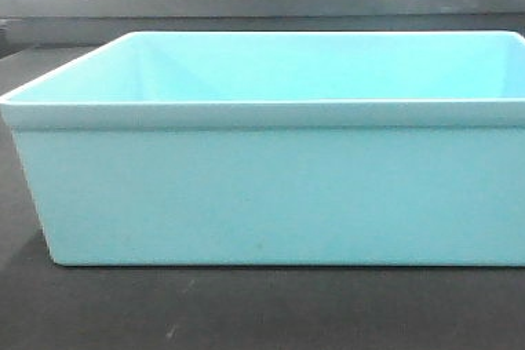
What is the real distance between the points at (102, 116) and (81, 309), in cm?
10.2
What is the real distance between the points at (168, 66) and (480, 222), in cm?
33.0
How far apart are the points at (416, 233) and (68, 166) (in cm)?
19.5
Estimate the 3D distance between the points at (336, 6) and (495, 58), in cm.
58.6
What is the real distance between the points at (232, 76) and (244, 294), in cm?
26.6
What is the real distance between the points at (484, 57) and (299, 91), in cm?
15.8
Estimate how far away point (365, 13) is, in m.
1.087
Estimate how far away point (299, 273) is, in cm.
39.4
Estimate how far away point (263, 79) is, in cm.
57.6
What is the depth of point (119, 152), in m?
0.365
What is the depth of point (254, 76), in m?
0.576
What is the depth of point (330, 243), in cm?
38.8
